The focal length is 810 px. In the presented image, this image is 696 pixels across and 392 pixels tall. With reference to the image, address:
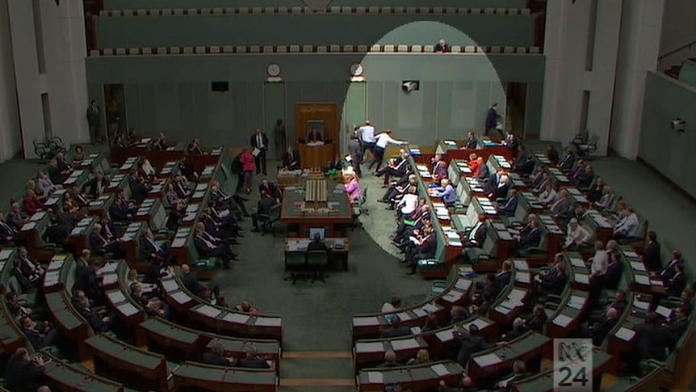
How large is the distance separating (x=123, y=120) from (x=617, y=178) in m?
14.8

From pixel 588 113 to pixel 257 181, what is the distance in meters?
9.77

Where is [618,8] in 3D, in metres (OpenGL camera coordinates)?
(7.24, 5.01, -21.62)

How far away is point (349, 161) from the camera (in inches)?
911

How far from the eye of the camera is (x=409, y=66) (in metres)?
25.1

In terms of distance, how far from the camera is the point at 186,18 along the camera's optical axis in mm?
25219

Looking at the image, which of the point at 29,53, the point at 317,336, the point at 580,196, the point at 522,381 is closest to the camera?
the point at 522,381

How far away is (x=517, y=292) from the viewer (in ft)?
45.2

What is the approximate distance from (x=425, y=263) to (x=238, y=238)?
4664 mm

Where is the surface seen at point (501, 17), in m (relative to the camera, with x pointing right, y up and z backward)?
(4.87, 5.65, -25.59)

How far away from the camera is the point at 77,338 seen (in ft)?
40.5

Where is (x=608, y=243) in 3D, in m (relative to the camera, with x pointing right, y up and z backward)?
(4.78, -0.87, -14.85)

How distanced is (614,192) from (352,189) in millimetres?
6056

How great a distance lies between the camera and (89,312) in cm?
1294

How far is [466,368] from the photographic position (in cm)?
1178

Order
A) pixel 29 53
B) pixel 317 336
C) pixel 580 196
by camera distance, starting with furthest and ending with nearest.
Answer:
pixel 29 53 > pixel 580 196 > pixel 317 336

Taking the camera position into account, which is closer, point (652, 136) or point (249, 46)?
point (652, 136)

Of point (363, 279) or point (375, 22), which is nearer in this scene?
point (363, 279)

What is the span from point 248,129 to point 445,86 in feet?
20.8

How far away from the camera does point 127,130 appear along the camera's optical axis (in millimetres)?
25234

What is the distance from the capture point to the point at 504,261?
1566 centimetres

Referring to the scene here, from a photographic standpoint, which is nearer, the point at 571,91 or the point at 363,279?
the point at 363,279

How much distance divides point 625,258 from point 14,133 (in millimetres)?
16917
